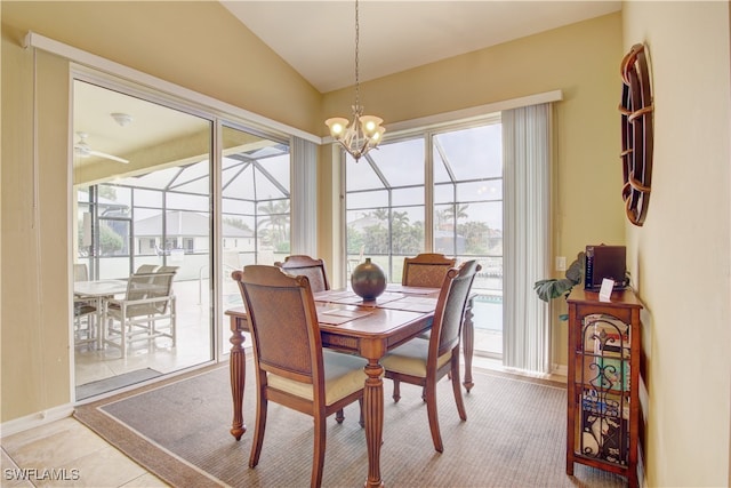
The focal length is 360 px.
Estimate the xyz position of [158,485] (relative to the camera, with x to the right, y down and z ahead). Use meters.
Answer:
(-1.01, 1.18, 1.77)

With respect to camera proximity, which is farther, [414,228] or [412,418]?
[414,228]

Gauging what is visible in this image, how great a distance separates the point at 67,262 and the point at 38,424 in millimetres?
1048

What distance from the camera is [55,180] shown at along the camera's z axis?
96.2 inches

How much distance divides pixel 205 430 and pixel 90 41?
2.81m

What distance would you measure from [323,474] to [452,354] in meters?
1.01

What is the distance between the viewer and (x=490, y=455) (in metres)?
1.99

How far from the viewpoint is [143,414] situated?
2463 millimetres

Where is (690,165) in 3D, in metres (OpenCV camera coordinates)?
(0.91, -0.22, 1.01)

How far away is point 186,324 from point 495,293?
3.11 meters

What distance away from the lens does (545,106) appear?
3.17 m

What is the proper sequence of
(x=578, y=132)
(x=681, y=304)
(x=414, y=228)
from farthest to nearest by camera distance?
(x=414, y=228), (x=578, y=132), (x=681, y=304)

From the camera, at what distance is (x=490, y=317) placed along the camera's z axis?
428 centimetres

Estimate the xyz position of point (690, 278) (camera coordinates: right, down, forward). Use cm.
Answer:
(91, 10, 102)

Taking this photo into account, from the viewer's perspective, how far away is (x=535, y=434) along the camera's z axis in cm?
220

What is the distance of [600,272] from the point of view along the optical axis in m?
2.12

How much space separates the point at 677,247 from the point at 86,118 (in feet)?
11.6

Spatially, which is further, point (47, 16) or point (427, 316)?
point (47, 16)

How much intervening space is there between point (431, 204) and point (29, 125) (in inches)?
130

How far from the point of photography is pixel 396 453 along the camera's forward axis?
79.4 inches

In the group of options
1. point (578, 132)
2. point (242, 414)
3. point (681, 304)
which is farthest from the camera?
point (578, 132)

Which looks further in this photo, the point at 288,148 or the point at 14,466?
the point at 288,148

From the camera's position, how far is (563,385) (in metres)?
2.94
